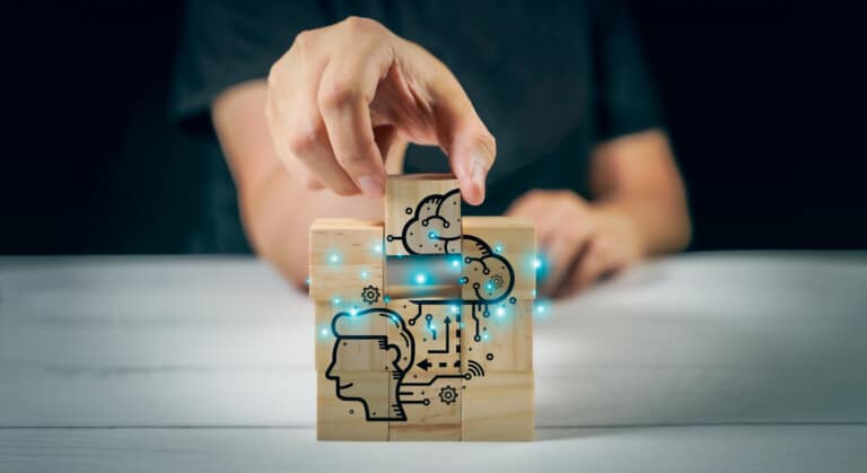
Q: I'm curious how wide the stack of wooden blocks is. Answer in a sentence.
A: To fit around the stack of wooden blocks, the fingers should spread 8.7 centimetres.
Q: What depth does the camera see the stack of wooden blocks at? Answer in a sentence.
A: The stack of wooden blocks sits 55.2 centimetres from the camera.
